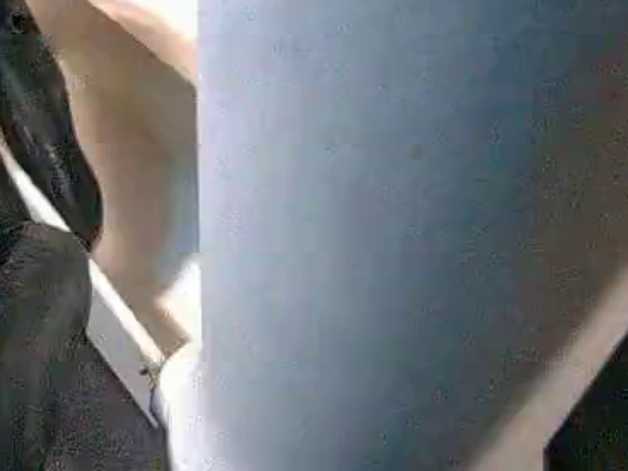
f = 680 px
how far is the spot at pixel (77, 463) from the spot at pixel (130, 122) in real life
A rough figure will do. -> 114 mm
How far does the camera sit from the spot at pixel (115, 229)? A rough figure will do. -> 191 mm
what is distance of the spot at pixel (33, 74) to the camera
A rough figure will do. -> 189 mm
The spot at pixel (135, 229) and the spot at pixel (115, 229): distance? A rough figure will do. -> 6 mm
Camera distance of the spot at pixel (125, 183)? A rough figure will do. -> 202 mm
